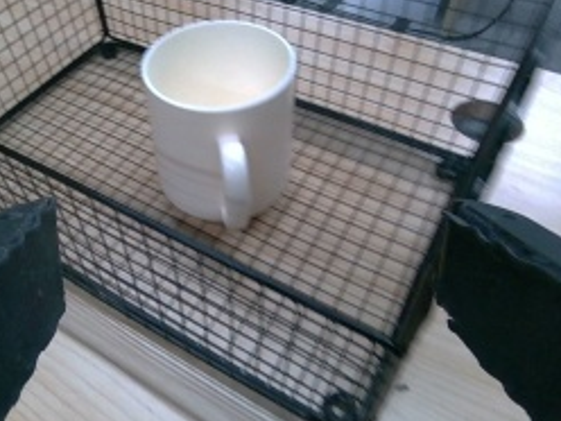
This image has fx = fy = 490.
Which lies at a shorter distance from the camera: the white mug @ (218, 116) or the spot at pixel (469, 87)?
white mug @ (218, 116)
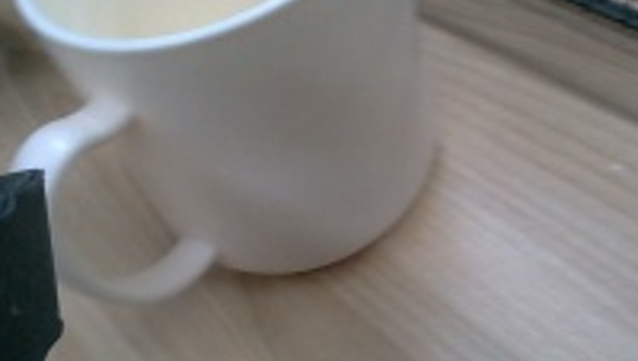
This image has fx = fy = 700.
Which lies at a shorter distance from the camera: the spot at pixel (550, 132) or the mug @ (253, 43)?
mug @ (253, 43)
